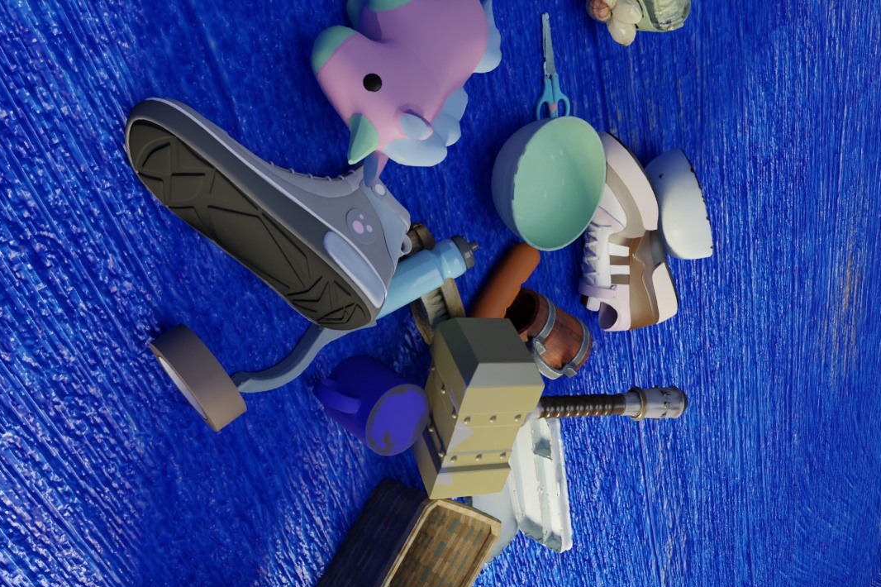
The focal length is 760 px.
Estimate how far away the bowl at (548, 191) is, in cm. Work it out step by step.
Edges: (548, 118), (548, 251)
Physical size across the line of sight ≈ 15.1 cm
Apparent size = 251 − 118 = 133 px
Distance = focal length × physical size / apparent size = 760 × 15.1 / 133 = 86.3 cm
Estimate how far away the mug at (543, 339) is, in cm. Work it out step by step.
Edges: (507, 309), (584, 362)
Physical size across the line of sight ≈ 11.7 cm
Apparent size = √((584 − 507)² + (362 − 309)²) = 93 px
Distance = focal length × physical size / apparent size = 760 × 11.7 / 93 = 95.6 cm
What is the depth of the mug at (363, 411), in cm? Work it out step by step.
Edges: (333, 368), (419, 437)
Physical size across the line of sight ≈ 11.3 cm
Apparent size = √((419 − 333)² + (437 − 368)²) = 110 px
Distance = focal length × physical size / apparent size = 760 × 11.3 / 110 = 78.1 cm
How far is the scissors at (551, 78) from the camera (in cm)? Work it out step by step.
Edges: (548, 14), (548, 116)
Physical size across the line of sight ≈ 11.6 cm
Apparent size = 116 − 14 = 102 px
Distance = focal length × physical size / apparent size = 760 × 11.6 / 102 = 86.4 cm
